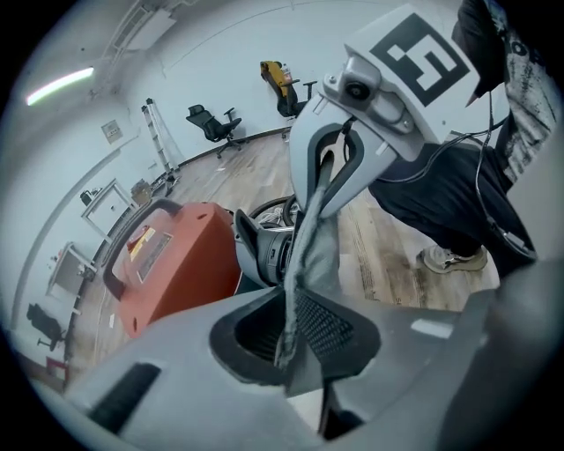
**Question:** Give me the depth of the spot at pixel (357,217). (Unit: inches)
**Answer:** ~24.5in

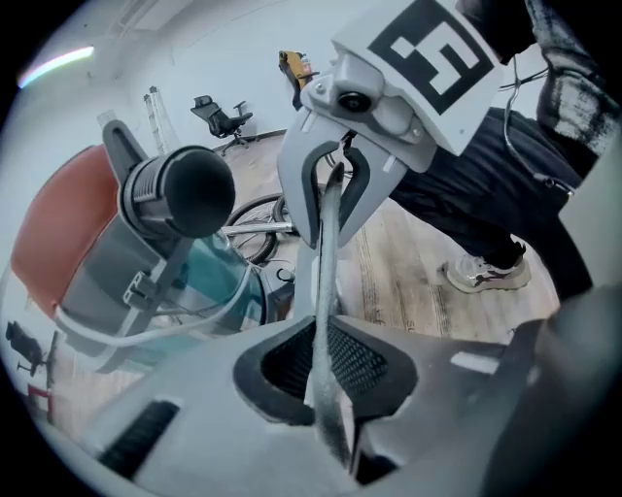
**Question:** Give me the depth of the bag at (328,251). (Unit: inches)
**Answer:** ~5.1in

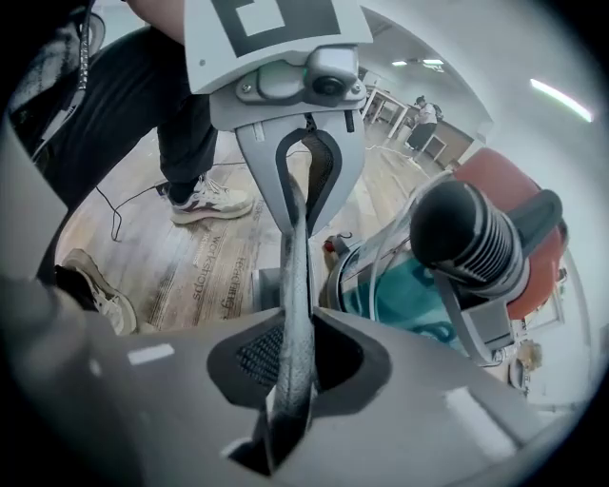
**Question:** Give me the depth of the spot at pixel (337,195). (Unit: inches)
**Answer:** ~4.7in

